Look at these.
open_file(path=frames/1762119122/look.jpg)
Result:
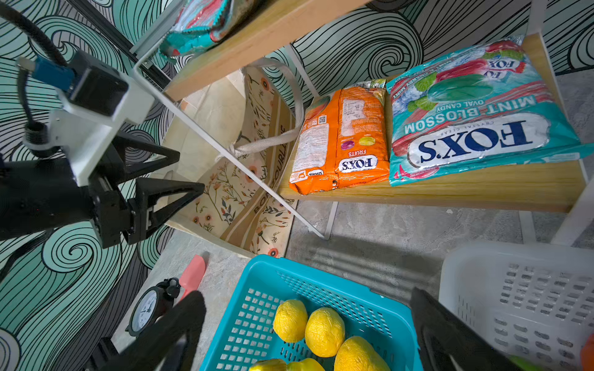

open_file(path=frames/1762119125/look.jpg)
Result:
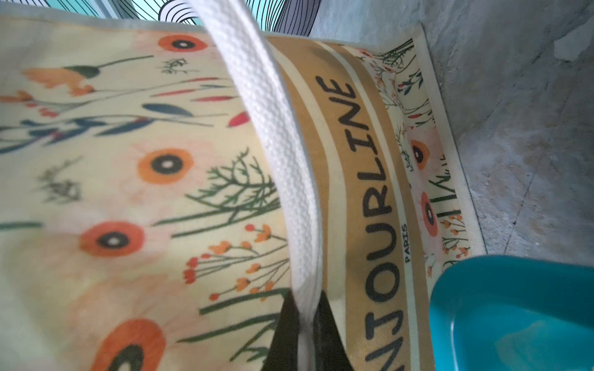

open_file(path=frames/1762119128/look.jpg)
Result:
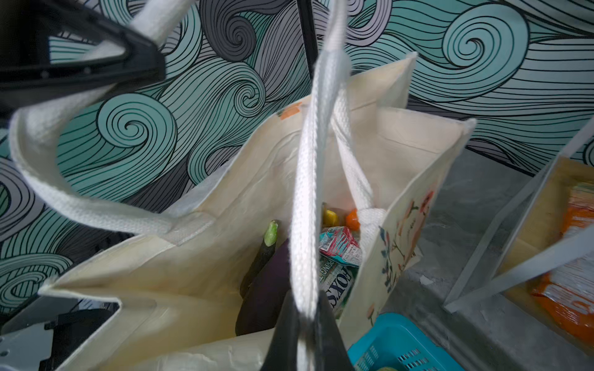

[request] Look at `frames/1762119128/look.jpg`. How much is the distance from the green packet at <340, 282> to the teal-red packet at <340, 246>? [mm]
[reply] 49 mm
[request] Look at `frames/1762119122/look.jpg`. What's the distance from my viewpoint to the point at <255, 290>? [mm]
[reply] 335 mm
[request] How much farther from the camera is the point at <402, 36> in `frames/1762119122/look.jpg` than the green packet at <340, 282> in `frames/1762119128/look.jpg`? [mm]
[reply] 103 mm
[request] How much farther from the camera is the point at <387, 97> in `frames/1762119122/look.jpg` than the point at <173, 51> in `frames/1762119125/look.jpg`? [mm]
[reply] 176 mm
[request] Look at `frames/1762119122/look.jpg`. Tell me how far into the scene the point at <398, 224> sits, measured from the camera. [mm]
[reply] 355 mm
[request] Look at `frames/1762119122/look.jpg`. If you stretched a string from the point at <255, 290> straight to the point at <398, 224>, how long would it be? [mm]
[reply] 258 mm
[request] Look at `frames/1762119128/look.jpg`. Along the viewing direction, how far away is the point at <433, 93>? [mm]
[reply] 507 mm
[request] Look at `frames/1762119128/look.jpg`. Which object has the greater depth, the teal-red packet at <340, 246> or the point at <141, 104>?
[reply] The point at <141, 104>
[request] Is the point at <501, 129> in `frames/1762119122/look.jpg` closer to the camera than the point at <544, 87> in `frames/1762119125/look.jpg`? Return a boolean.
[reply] False
